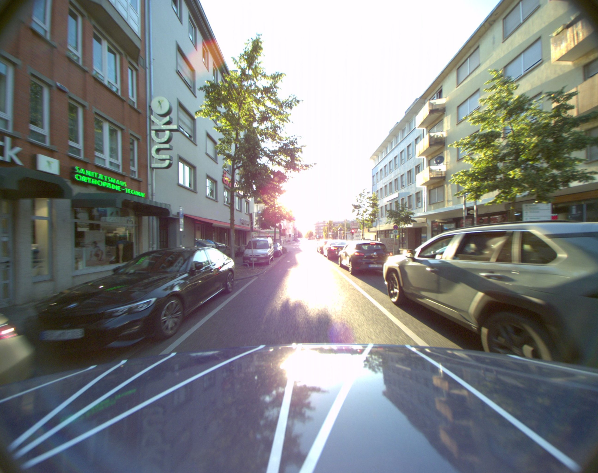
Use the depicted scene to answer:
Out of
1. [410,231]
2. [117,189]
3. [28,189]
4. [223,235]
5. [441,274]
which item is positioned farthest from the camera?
[410,231]

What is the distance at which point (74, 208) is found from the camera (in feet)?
19.7

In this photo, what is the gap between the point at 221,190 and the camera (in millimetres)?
17639

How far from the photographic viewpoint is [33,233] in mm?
5633

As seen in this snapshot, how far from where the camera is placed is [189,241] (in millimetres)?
12575

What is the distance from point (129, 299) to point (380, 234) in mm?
37332

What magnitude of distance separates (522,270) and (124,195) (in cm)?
1063

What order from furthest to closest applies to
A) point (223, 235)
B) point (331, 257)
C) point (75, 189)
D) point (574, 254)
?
point (223, 235)
point (331, 257)
point (75, 189)
point (574, 254)

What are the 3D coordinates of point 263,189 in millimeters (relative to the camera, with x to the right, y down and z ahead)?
(-1469, -1973, 8439)

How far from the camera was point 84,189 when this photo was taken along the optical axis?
650 centimetres

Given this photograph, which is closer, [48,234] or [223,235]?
[48,234]

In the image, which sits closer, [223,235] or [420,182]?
[223,235]

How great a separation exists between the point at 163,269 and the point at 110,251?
4.91m

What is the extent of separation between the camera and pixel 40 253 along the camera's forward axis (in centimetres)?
570

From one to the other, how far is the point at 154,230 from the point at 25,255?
462 cm

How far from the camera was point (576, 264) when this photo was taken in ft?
5.74

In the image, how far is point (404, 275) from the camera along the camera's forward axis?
13.7ft

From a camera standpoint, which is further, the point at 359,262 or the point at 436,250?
the point at 359,262

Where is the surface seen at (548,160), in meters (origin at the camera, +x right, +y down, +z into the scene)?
(9.07, -2.84, 7.68)

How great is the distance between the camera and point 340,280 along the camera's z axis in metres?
8.30

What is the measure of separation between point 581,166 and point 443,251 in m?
13.0

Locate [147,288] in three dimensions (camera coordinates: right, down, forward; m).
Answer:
(-2.56, 0.84, 3.53)

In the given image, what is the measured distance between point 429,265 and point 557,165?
869 cm
